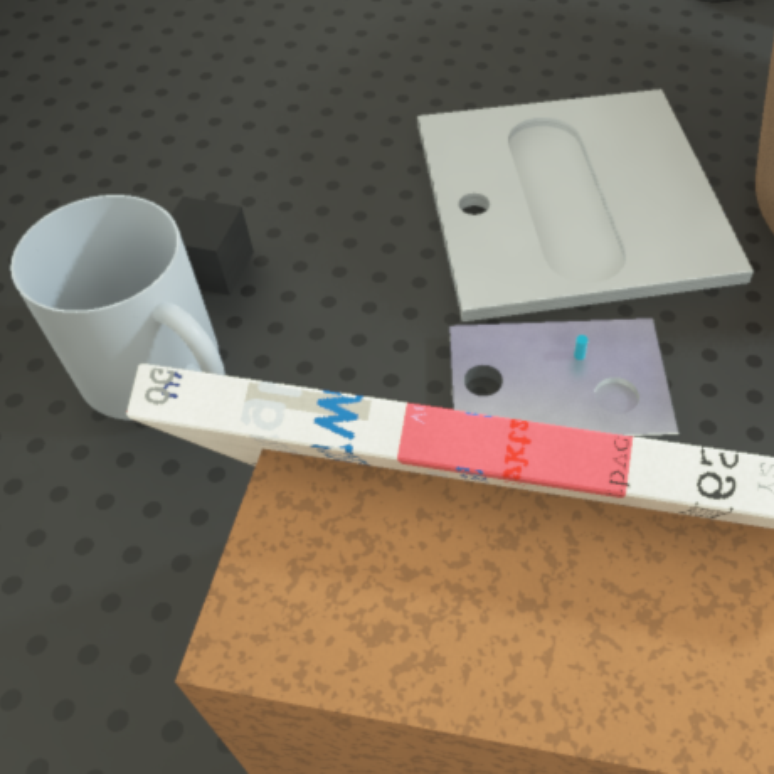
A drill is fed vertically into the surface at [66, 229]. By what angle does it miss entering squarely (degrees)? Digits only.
90
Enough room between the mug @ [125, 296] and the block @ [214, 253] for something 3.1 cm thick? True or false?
false
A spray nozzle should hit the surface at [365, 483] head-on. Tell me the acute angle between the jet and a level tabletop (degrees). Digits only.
90
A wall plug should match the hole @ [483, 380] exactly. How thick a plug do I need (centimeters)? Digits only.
2.0
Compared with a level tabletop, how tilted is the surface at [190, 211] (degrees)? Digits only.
0
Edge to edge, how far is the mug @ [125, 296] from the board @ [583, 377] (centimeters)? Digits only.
10.9
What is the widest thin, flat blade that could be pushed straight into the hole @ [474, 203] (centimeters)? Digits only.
1.9
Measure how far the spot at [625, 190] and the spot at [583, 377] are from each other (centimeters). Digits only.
14.4
